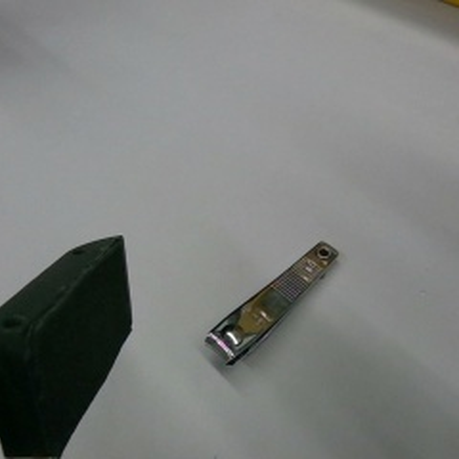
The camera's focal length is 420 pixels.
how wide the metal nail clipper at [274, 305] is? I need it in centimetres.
I'd estimate 1.1 centimetres.

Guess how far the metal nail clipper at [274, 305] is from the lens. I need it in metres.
0.142 metres, roughly.

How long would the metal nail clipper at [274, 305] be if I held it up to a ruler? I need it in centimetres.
It's 5.5 centimetres long.

